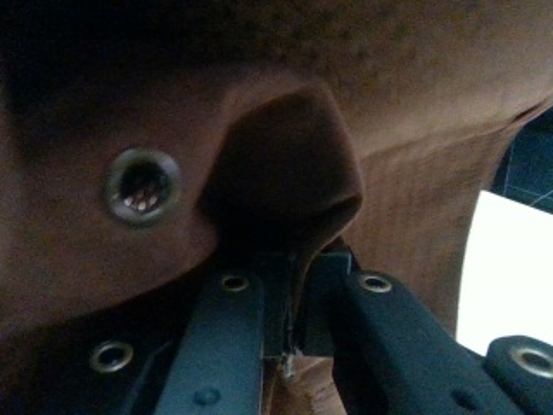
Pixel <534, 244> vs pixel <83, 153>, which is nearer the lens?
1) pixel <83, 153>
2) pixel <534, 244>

1) pixel <83, 153>

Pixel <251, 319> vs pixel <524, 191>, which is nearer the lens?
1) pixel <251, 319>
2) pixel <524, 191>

1) pixel <251, 319>

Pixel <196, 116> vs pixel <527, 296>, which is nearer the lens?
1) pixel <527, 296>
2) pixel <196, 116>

2) pixel <196, 116>

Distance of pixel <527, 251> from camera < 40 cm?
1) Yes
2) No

2) No

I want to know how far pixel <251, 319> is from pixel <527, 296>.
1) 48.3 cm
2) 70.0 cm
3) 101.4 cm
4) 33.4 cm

1) 48.3 cm

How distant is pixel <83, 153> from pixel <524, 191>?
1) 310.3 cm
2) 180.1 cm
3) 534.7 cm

2) 180.1 cm

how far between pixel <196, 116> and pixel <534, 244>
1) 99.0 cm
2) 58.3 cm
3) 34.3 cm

2) 58.3 cm

